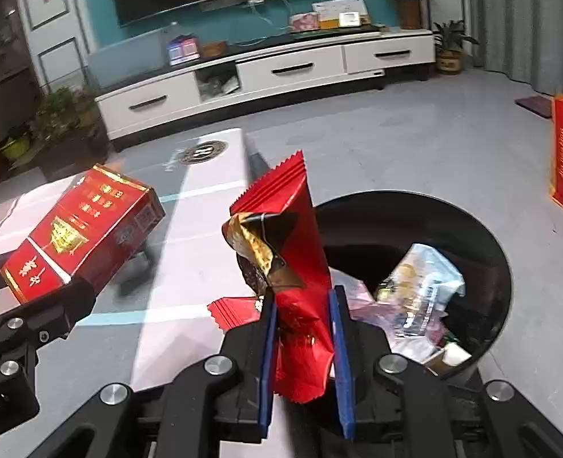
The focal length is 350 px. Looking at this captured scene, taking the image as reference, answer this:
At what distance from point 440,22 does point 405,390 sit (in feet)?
8.648

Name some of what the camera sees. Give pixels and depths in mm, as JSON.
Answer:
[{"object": "crumpled red snack wrapper", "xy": [296, 272], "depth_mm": 111}, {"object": "TV cabinet", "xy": [256, 78], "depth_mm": 1817}, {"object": "round black trash bin", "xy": [495, 249], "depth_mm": 270}]

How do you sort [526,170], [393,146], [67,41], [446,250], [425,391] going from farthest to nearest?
[67,41], [393,146], [526,170], [446,250], [425,391]

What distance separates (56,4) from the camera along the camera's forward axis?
1554 mm

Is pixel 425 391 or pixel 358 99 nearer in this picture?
pixel 425 391

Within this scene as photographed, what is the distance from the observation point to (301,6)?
6.052 ft

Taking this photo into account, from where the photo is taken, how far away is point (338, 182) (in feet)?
4.011

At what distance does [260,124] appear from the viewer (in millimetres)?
1805

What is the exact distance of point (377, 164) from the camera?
4.160 feet

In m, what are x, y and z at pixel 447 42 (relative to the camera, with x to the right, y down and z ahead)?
(1.118, -1.266, 1.955)

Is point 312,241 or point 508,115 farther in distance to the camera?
point 508,115

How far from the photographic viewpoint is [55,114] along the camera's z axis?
70.24 inches

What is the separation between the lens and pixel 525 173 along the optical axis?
1035 millimetres

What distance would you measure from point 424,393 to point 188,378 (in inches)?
2.00

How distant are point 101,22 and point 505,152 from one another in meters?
2.323

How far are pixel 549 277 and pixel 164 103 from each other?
1.930m

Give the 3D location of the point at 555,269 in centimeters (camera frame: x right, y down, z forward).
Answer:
(69.3, 11.7, 69.0)

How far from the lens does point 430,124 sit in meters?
1.473
